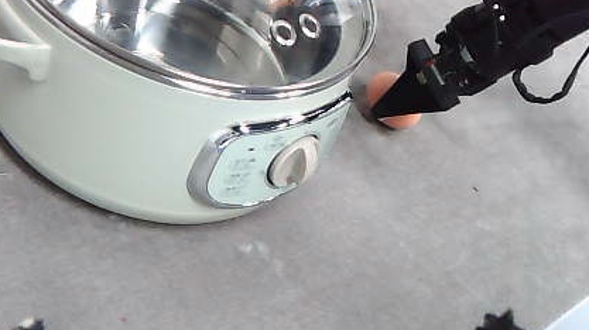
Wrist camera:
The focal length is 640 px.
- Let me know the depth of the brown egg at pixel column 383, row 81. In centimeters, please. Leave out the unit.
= 58.2
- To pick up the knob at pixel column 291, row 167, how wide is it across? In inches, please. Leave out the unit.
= 1.5
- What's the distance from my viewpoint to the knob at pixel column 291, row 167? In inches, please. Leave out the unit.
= 15.6
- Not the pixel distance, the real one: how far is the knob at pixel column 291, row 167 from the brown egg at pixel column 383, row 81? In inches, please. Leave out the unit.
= 8.9
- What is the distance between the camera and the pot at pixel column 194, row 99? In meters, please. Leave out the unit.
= 0.332
